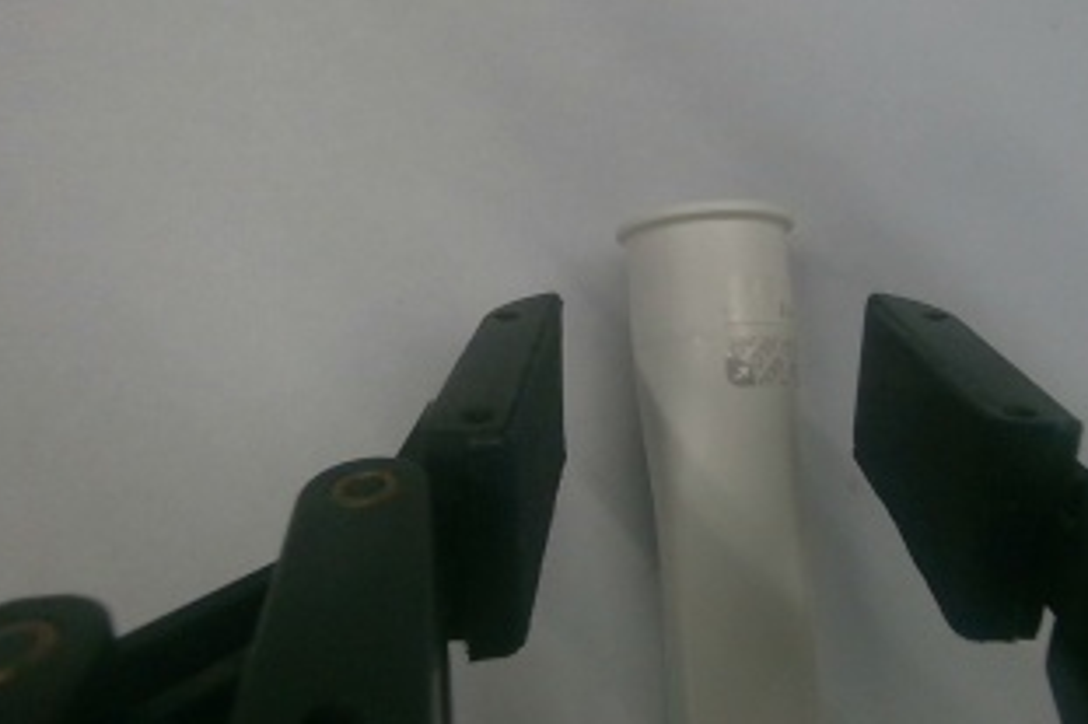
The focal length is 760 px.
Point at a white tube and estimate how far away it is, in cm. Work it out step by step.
Position in the image: (708, 257)
Edge pixels: (652, 469), (791, 461)
Apparent size = sqrt((791 - 652)^2 + (469 - 461)^2) = 139 px
Physical size ≈ 1.9 cm
Depth = focal length * physical size / apparent size = 760 * 1.9 / 139 = 10.4 cm
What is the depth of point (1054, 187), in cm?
13.5
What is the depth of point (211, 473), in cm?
11.7
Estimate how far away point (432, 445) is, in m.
0.068
